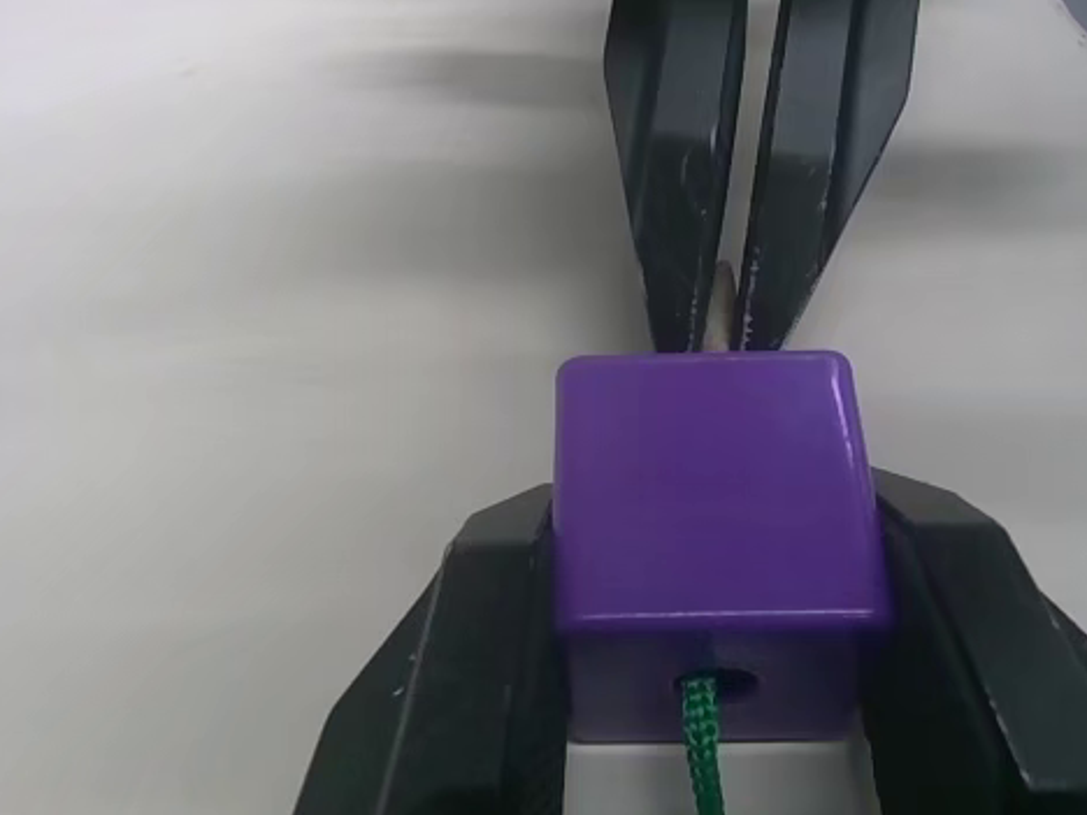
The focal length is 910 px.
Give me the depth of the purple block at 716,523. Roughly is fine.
Approximately 8 cm.
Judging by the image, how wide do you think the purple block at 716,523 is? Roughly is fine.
Best guess: 3 cm.
